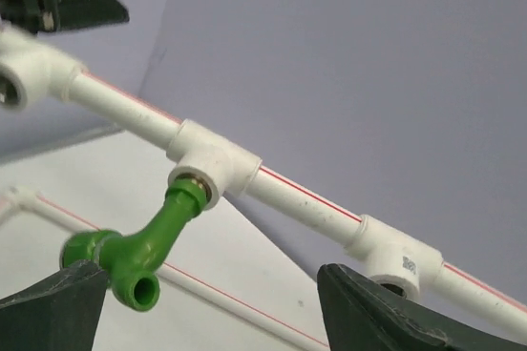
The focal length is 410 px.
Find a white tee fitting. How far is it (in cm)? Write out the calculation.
Pixel: (210, 158)
Opposite edges: (168, 147), (245, 190)
Span in pixels = √((245 − 168)² + (190 − 147)²) = 88 px
Actual span ≈ 6.3 cm
Distance = focal length × actual span ÷ span in pixels = 410 × 6.3 ÷ 88 = 29.4 cm
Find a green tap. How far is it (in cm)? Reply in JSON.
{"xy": [129, 256], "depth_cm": 22.2}
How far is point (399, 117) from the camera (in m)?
0.60
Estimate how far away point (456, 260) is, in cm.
62.3
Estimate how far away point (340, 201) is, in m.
0.71
